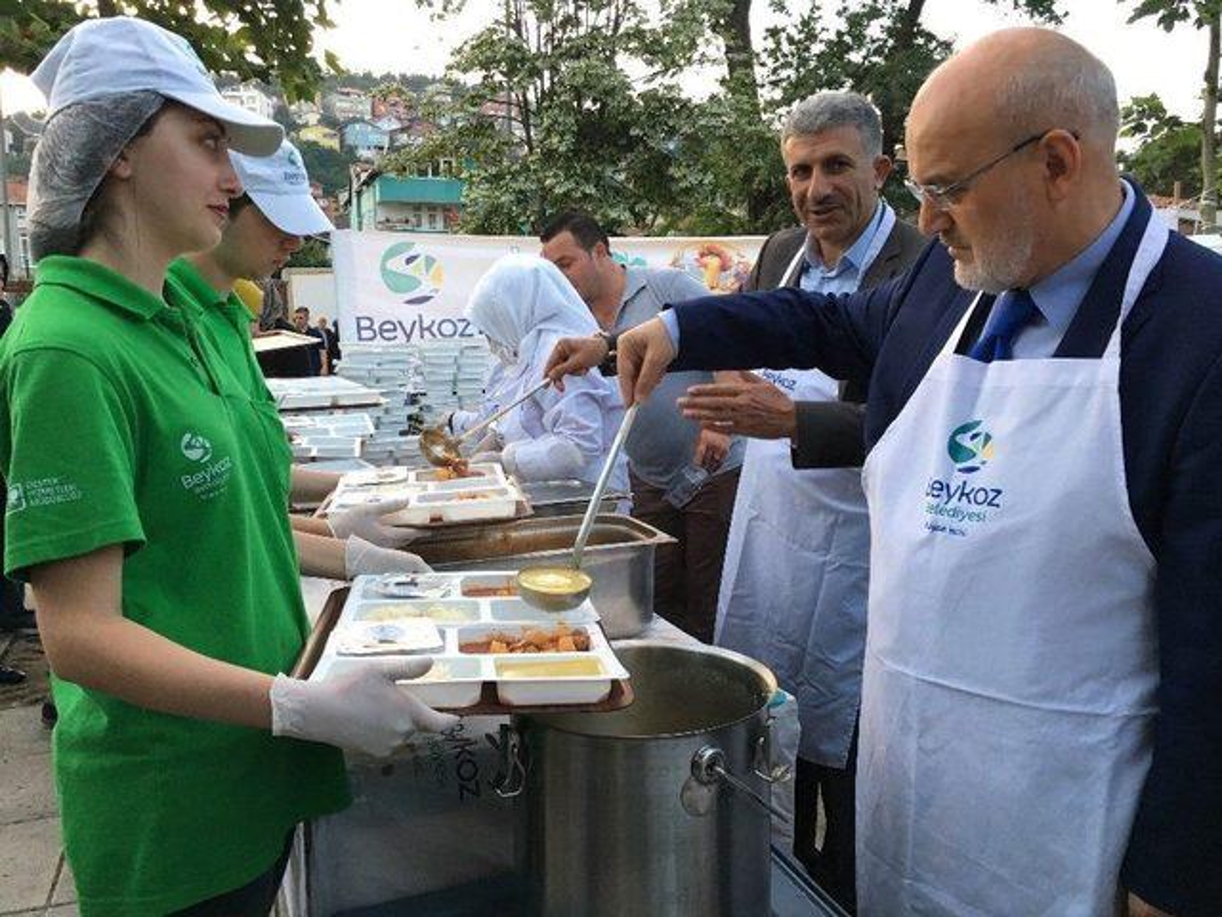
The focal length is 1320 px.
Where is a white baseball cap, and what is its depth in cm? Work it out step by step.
Position in the image: (144, 69)
Endpoints: (56, 44), (283, 128)
Apparent size = √((283 - 56)² + (128 - 44)²) = 242 px
True size ≈ 24.7 cm
Distance = focal length · true size / apparent size = 1320 · 24.7 / 242 = 134.7 cm
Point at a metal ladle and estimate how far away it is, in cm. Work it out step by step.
Position in the image: (571, 575)
Endpoints: (543, 610), (638, 405)
Apparent size = √((638 - 543)² + (610 - 405)²) = 226 px
True size ≈ 27.0 cm
Distance = focal length · true size / apparent size = 1320 · 27.0 / 226 = 157.7 cm
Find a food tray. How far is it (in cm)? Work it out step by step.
Position in the image: (466, 660)
Endpoints: (317, 621), (627, 675)
Apparent size = √((627 - 317)² + (675 - 621)²) = 315 px
True size ≈ 32.6 cm
Distance = focal length · true size / apparent size = 1320 · 32.6 / 315 = 136.6 cm
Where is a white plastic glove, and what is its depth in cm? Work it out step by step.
Position in the image: (356, 707)
Endpoints: (272, 709), (457, 717)
Apparent size = √((457 - 272)² + (717 - 709)²) = 185 px
True size ≈ 18.1 cm
Distance = focal length · true size / apparent size = 1320 · 18.1 / 185 = 129.1 cm
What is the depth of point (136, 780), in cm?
132.0
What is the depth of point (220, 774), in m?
1.36
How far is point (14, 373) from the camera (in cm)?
123.4
